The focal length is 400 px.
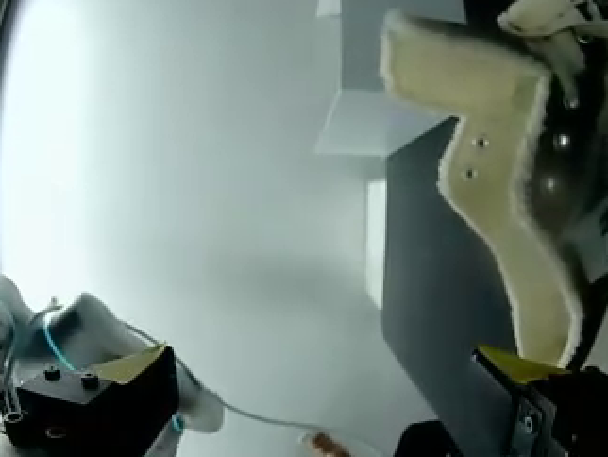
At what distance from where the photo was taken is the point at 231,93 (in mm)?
1564

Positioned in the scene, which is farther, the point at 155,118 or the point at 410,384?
the point at 410,384

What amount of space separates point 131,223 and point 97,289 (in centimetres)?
35.1

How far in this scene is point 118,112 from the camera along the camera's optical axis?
1554 mm

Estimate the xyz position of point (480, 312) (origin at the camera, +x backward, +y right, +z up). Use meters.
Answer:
(-0.360, 0.173, -0.084)

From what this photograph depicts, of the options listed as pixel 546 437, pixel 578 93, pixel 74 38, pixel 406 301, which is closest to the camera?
pixel 546 437

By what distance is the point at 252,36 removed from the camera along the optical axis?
1544mm

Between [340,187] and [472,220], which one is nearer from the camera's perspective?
[472,220]

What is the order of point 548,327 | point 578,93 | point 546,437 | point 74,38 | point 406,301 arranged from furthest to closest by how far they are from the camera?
point 74,38, point 406,301, point 548,327, point 578,93, point 546,437

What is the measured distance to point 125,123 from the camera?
155.9 centimetres

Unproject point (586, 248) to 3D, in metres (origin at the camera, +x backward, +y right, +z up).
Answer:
(-0.141, 0.121, -0.010)

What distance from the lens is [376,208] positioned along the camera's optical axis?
1.496m

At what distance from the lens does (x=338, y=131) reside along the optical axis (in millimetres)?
541

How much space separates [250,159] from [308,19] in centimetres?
65.7

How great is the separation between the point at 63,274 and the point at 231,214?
86.2 centimetres

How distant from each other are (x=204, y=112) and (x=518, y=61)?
1.576 metres

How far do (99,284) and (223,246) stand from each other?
0.611 m

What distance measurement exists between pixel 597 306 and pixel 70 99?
1953mm

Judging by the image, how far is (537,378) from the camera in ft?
0.250

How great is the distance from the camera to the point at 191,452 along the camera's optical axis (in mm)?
1652

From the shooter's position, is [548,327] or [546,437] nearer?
[546,437]

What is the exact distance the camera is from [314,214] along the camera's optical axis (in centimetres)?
161.7

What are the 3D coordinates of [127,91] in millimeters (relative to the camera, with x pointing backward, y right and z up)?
(-1549, -778, 588)
